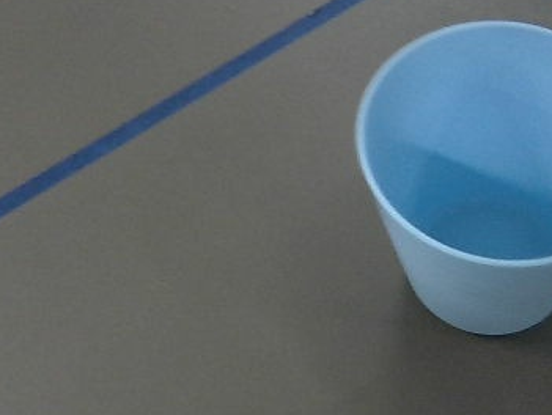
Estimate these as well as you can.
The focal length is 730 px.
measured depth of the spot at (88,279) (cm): 30
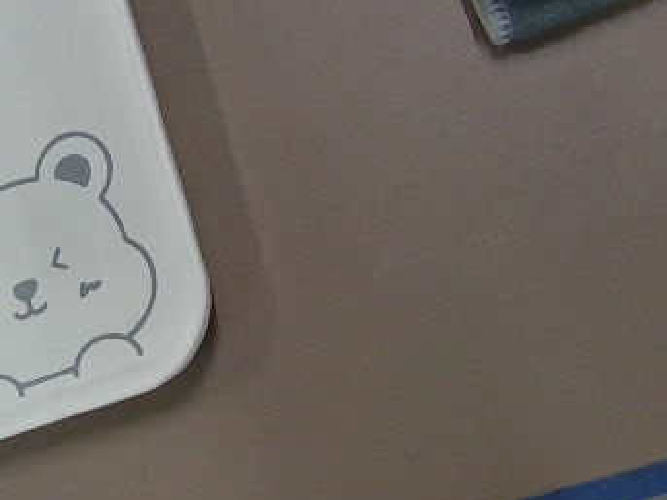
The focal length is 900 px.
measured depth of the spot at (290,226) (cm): 31
